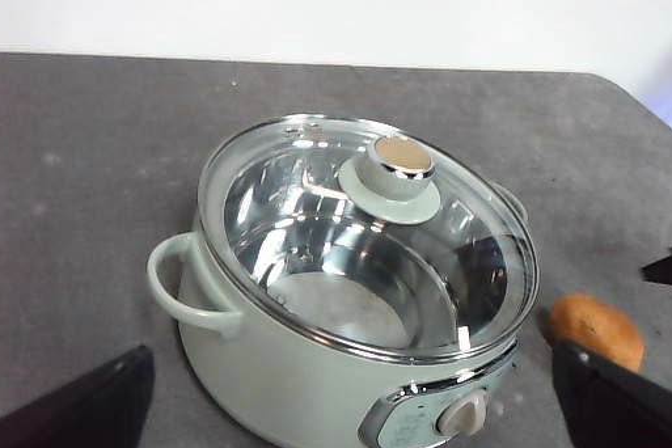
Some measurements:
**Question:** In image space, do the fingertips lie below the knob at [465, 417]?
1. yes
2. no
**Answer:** 2

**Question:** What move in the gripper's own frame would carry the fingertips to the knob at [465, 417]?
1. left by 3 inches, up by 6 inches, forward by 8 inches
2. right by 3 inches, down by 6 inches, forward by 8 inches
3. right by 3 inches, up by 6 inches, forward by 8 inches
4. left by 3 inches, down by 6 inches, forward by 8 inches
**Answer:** 2

